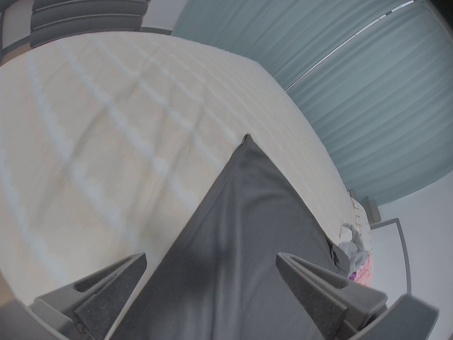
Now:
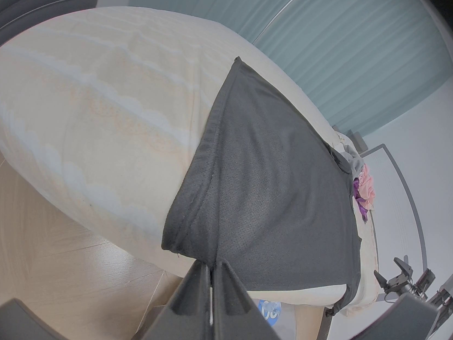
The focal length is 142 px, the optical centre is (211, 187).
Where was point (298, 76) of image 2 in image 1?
[326, 133]
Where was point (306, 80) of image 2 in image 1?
[333, 139]
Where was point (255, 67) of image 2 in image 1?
[272, 140]
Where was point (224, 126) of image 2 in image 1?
[159, 296]
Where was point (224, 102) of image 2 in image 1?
[174, 256]
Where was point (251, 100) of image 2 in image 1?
[231, 228]
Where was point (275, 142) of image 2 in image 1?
[235, 296]
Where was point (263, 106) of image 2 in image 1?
[248, 232]
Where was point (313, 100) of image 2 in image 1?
[335, 160]
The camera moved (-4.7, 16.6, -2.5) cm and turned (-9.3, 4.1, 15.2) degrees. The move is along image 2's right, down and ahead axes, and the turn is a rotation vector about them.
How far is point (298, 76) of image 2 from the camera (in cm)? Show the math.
In image 1: (326, 133)
Lens distortion: too large to triangulate
Depth ≈ 107.8 cm
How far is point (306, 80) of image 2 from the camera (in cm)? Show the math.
In image 1: (333, 139)
Lens distortion: too large to triangulate
Depth ≈ 107.5 cm
